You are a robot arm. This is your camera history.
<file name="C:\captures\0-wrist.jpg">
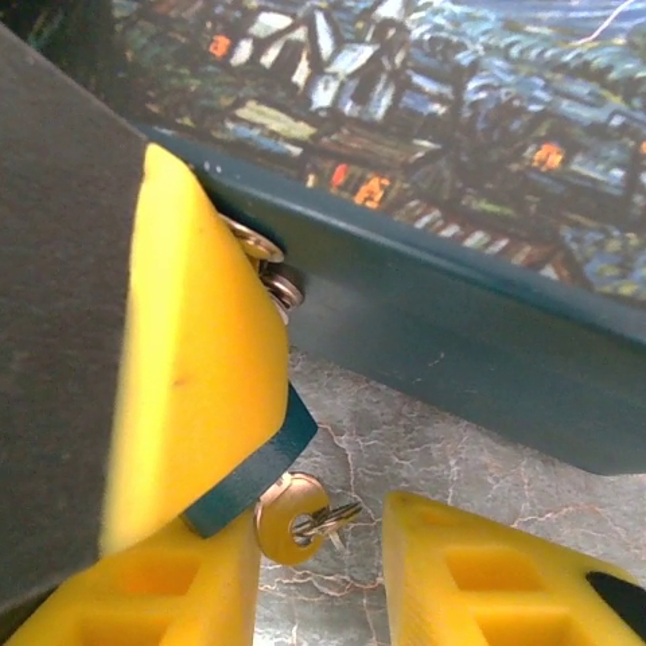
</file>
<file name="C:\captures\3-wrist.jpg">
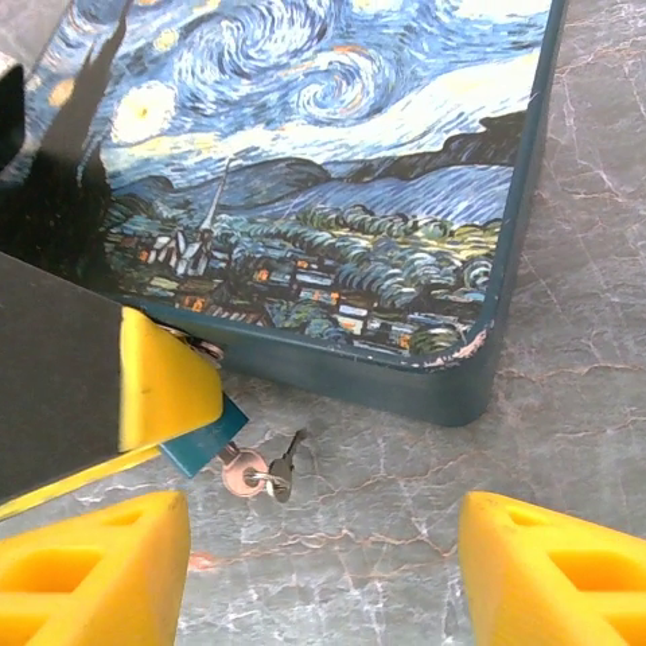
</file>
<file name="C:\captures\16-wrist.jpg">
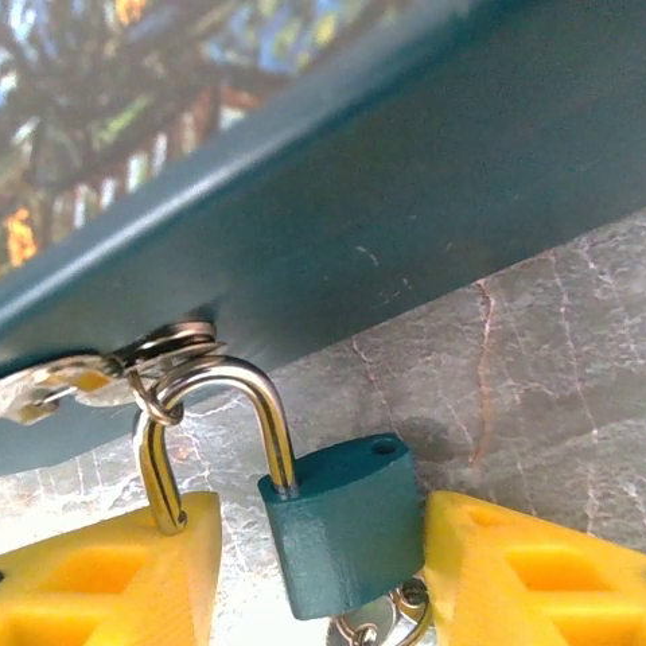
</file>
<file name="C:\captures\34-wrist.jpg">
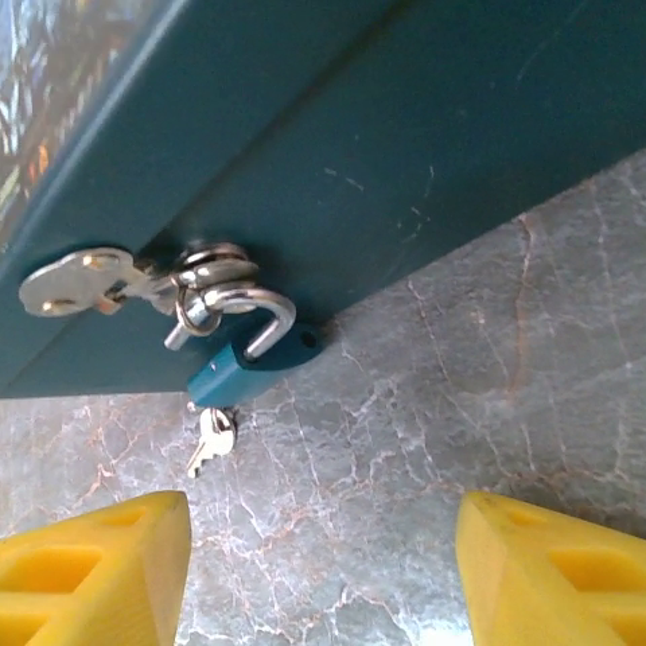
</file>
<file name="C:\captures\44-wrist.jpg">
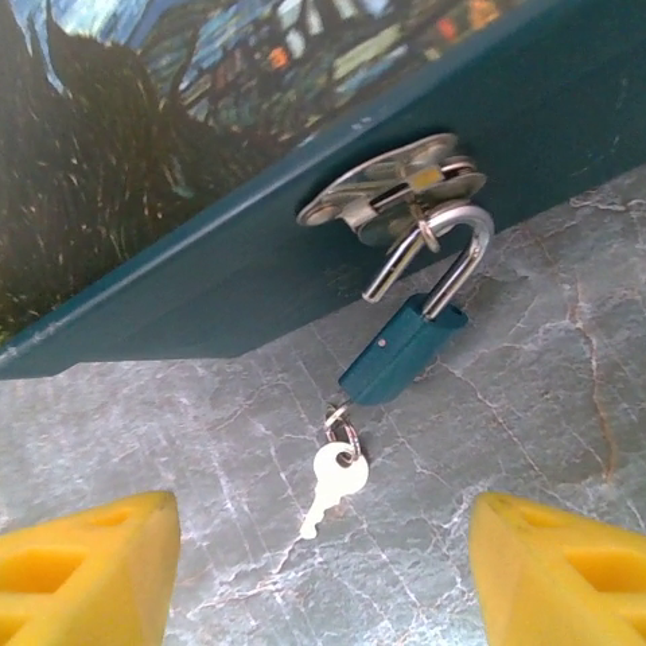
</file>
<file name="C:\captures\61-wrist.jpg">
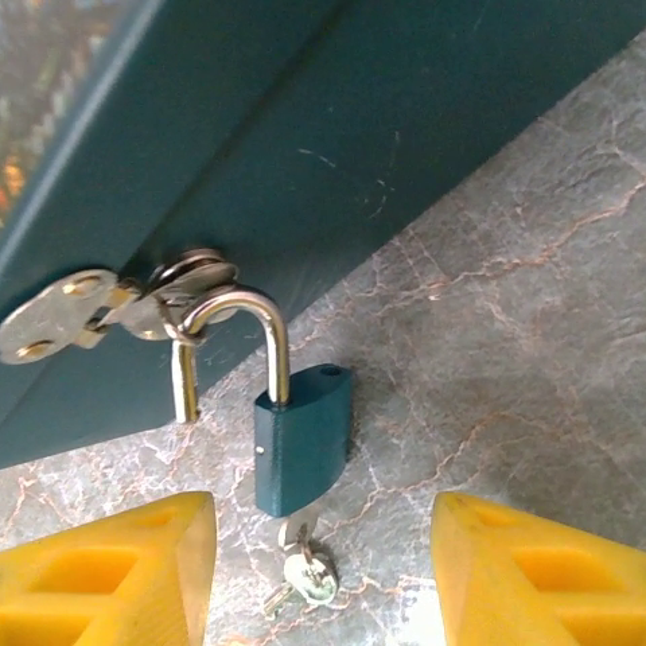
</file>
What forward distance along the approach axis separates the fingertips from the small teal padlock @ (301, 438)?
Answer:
1.6 cm
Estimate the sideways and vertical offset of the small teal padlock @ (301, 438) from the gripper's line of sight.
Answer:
left 0.5 cm; up 0.4 cm
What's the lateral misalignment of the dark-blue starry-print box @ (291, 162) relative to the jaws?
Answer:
left 0.5 cm
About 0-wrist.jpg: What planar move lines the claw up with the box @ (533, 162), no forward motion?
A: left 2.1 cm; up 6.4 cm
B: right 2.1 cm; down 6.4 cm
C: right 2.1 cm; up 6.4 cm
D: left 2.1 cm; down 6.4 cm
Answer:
C: right 2.1 cm; up 6.4 cm
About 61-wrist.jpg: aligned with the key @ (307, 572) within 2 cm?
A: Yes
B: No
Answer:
B: No
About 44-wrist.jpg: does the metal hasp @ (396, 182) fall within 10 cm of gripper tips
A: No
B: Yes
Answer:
B: Yes
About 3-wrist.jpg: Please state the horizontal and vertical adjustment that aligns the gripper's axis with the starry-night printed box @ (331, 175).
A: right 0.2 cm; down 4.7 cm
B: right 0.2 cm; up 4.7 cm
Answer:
B: right 0.2 cm; up 4.7 cm
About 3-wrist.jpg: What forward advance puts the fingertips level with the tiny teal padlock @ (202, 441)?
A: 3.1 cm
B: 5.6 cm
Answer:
B: 5.6 cm
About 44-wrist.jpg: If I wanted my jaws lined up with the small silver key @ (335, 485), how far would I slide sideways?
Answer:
right 0.3 cm
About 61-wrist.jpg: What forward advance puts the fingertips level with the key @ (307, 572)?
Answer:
2.1 cm
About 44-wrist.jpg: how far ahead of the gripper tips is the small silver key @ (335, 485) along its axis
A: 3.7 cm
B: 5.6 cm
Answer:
A: 3.7 cm
